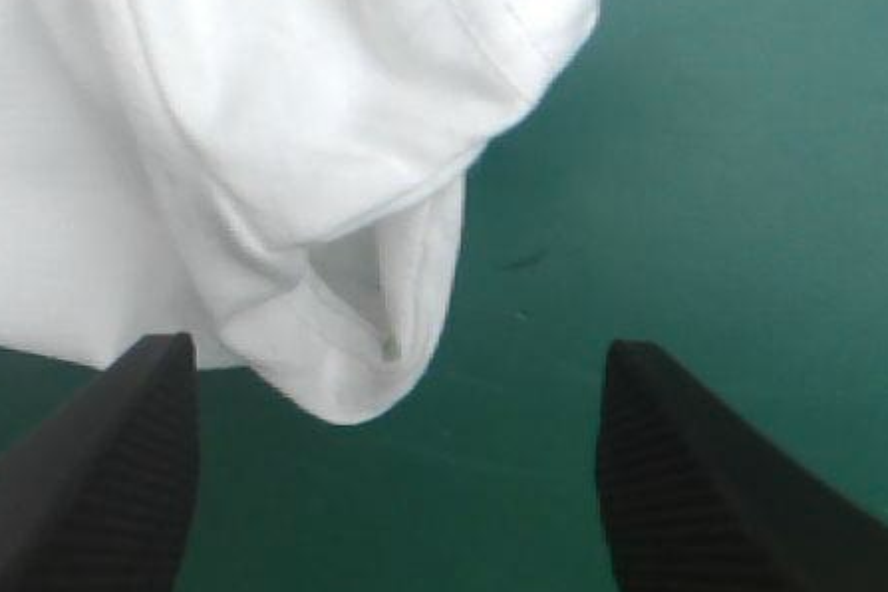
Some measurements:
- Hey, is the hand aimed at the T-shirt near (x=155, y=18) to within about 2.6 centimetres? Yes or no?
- no
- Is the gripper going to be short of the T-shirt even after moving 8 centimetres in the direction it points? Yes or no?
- no
